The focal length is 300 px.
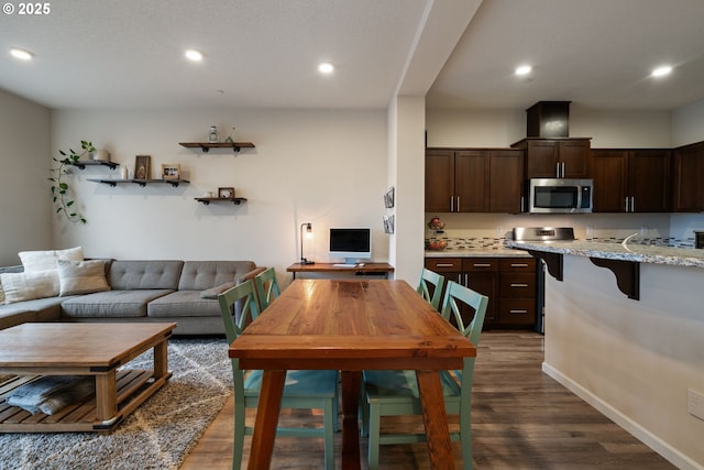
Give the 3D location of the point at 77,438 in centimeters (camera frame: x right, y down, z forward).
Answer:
(-157, 116, 169)

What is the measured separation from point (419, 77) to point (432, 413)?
277cm

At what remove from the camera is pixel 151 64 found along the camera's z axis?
278cm

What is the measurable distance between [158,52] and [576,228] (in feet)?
16.9

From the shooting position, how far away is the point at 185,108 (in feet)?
12.6

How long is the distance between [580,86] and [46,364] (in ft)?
16.9

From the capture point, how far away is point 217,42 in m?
2.43

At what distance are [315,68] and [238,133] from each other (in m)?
1.59

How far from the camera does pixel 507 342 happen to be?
3.12 meters

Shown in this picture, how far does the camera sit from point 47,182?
3801 millimetres

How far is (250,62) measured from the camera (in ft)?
9.00

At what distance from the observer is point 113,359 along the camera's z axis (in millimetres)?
1737

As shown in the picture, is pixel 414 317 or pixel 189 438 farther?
pixel 189 438

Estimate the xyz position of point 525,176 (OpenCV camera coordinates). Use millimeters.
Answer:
(2154, -725, 3674)

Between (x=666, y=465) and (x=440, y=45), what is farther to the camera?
(x=440, y=45)

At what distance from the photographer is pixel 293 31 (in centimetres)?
228

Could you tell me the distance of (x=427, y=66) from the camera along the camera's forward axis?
2600 mm

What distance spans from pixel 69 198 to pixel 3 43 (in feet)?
6.47

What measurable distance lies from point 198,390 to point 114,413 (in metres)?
0.50

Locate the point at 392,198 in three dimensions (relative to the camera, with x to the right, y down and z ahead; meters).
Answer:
(0.47, -0.43, 3.48)

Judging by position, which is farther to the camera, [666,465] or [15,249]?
[15,249]

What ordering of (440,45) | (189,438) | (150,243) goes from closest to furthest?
(189,438) < (440,45) < (150,243)

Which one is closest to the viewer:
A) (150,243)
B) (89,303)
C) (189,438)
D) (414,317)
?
(414,317)
